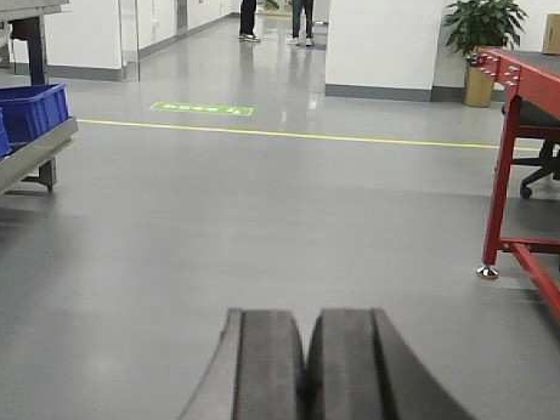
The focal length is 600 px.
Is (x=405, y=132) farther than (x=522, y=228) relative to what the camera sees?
Yes

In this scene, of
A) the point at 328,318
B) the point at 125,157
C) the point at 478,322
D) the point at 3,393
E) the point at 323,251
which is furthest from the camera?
the point at 125,157

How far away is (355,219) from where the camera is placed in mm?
2581

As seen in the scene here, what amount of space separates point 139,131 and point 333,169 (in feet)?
4.299

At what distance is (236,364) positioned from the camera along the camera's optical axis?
9.7 centimetres

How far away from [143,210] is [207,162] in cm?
72.2

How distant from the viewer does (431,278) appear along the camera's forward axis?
6.919 ft

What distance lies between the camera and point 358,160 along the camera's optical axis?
3.371m

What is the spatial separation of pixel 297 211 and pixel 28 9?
1.297m

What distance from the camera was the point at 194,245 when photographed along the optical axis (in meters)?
2.296

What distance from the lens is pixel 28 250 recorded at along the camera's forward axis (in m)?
2.219

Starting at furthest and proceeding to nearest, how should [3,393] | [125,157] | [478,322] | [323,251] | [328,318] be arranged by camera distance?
[125,157] > [323,251] > [478,322] > [3,393] > [328,318]

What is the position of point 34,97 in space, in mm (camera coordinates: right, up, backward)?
(-903, 416, -2254)

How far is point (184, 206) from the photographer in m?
2.644

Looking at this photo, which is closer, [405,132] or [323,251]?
[323,251]

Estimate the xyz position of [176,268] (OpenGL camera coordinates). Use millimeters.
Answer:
(-359, -207, -2121)

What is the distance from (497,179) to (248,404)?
2.118 metres

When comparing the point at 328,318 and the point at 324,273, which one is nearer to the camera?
the point at 328,318

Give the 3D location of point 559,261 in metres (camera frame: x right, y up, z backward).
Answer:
(1.035, -0.192, -2.195)

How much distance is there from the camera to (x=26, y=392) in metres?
1.516

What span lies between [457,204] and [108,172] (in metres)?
1.709

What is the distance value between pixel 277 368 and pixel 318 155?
3.370 meters

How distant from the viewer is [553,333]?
1.808 m
